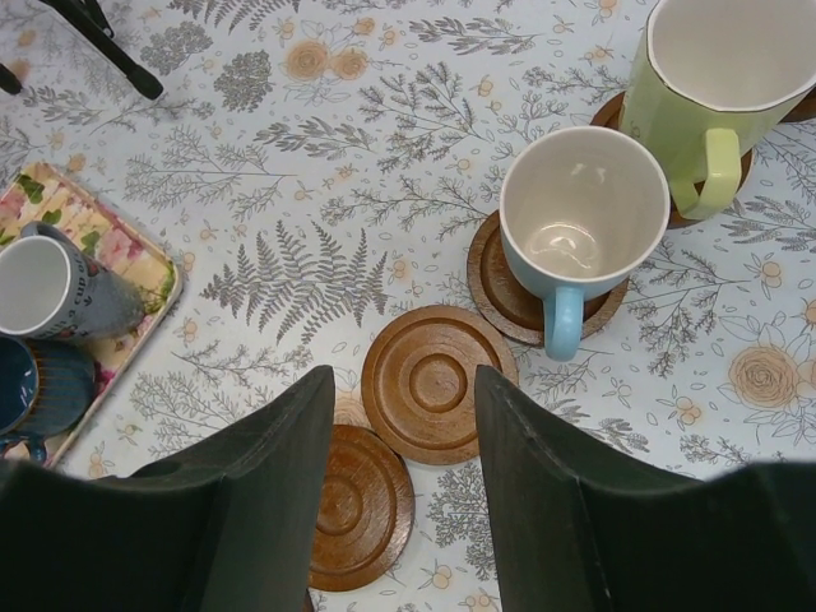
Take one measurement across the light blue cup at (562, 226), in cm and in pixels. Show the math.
Actual size ≈ 7.7 cm
Edge pixels: (503, 181), (628, 276)
Size in pixels = √((628 − 503)² + (276 − 181)²) = 157 px
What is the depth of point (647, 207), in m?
0.256
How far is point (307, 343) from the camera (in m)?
0.382
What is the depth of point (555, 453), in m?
0.082
